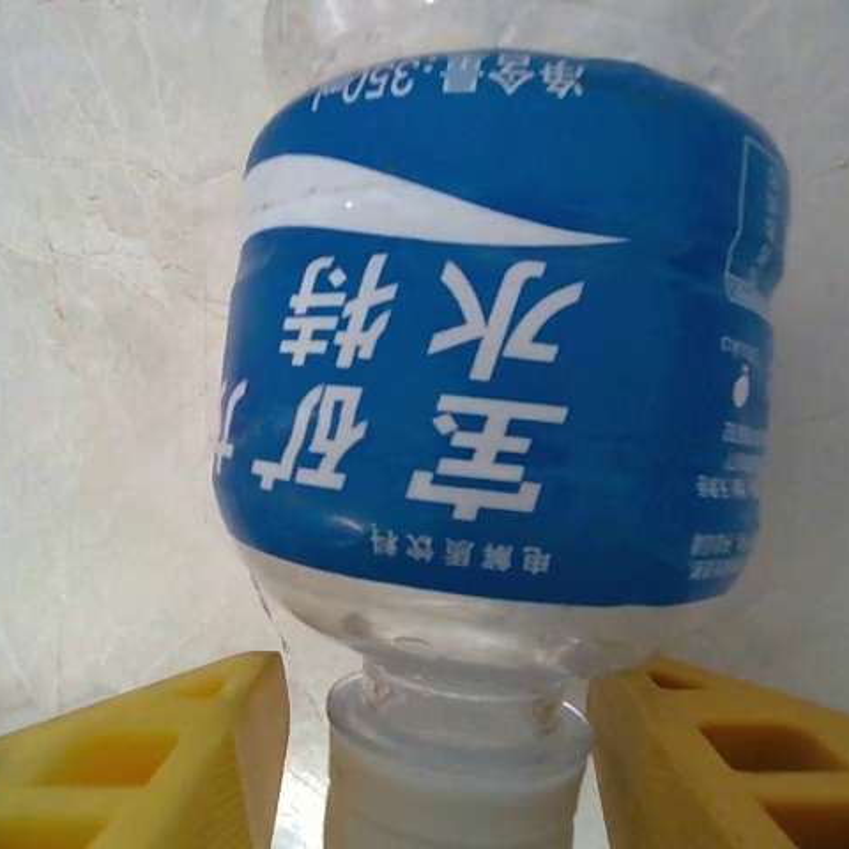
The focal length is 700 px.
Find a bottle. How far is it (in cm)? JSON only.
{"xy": [490, 451], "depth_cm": 5.6}
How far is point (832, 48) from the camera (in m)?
0.102
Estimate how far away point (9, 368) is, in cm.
17.9
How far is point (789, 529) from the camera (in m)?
0.100
